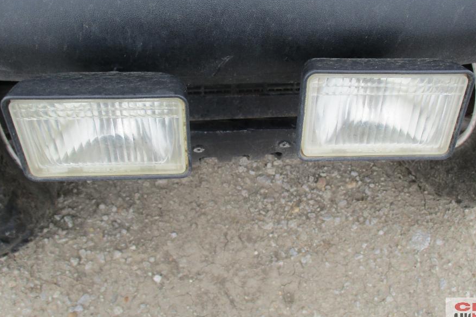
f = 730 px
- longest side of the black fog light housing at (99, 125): 160 millimeters
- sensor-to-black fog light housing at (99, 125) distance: 647 millimeters
